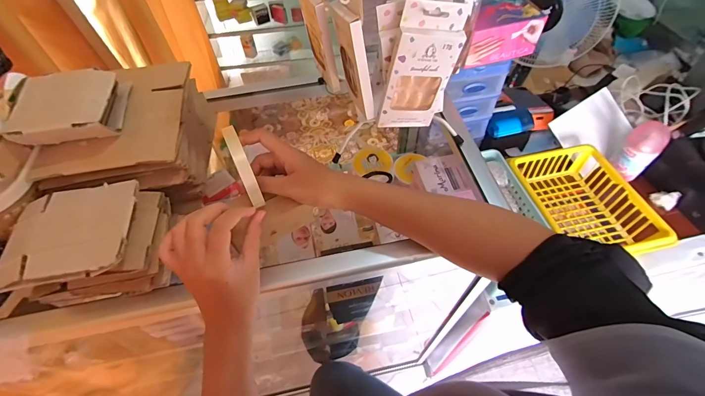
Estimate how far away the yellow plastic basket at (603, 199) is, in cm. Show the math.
Endpoints: (508, 160), (677, 241)
True size ~ 38.6 cm
Size in pixels = sqrt((677 - 508)**2 + (241 - 160)**2) = 187 px
Focal length ~ 340 px
Distance from the camera = focal length * true size / size in pixels = 340 * 38.6 / 187 = 70.2 cm
